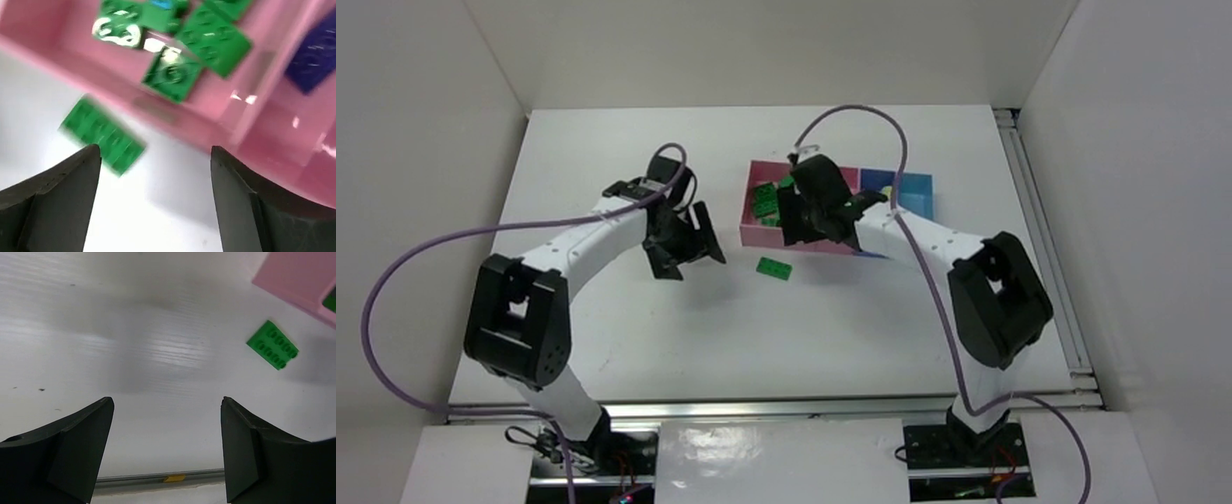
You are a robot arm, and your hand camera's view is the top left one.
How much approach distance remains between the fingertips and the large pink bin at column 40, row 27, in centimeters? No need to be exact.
About 9 cm, forward only.

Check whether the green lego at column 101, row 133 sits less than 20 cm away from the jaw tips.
Yep.

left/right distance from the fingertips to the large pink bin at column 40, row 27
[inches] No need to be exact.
Looks like 3 in left.

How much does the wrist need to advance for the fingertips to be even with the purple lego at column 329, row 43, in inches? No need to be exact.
I'd say 3 in.

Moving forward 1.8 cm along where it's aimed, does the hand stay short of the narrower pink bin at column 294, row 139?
Yep.

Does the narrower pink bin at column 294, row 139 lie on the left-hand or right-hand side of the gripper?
Going by the photo, right.

